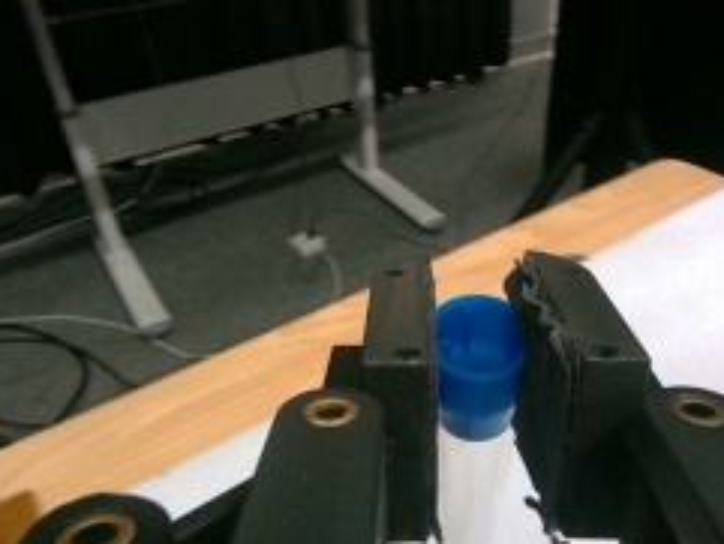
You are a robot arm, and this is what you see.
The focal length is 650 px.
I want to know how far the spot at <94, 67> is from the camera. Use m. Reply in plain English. Somewhere near 1.75 m.
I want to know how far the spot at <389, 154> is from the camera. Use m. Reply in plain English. Somewhere near 2.10 m.
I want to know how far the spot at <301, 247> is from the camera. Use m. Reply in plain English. Somewhere near 1.65 m.
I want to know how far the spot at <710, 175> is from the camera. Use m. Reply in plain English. Somewhere near 0.65 m.
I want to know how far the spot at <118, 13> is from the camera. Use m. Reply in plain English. Somewhere near 1.72 m.
